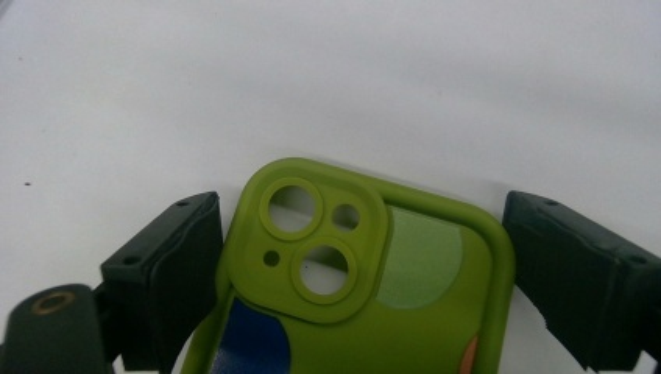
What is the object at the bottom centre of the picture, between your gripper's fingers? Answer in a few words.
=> A green phone case
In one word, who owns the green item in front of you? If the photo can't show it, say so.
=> Unknown
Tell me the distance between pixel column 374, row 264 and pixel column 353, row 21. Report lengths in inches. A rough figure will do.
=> About 3 in, straight-line.
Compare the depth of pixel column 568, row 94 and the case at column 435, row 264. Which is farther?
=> pixel column 568, row 94
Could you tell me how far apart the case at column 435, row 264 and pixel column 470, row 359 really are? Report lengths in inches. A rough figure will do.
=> I'd say 1 in.
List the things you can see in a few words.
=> Green phone case, black gripper fingers, white surface
